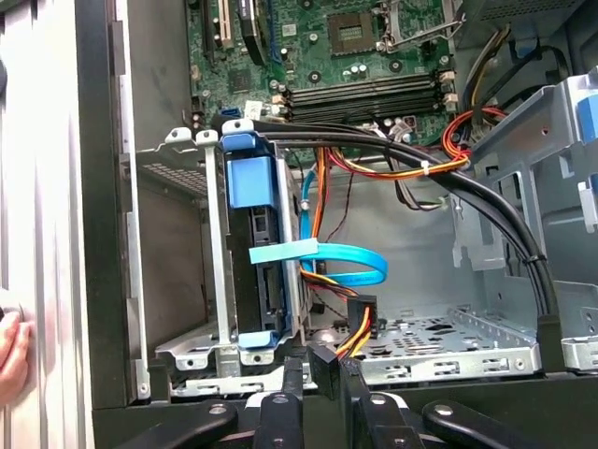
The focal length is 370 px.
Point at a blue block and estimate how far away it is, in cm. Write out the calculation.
Position in the image: (249, 175)
Endpoints: (250, 158), (252, 206)
Apparent size = √((252 − 250)² + (206 − 158)²) = 48 px
Physical size ≈ 2.7 cm
Distance from the camera = focal length × physical size / apparent size = 370 × 2.7 / 48 = 20.8 cm
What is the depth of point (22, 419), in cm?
36.8
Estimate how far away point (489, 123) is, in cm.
31.2
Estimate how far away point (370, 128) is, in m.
0.31
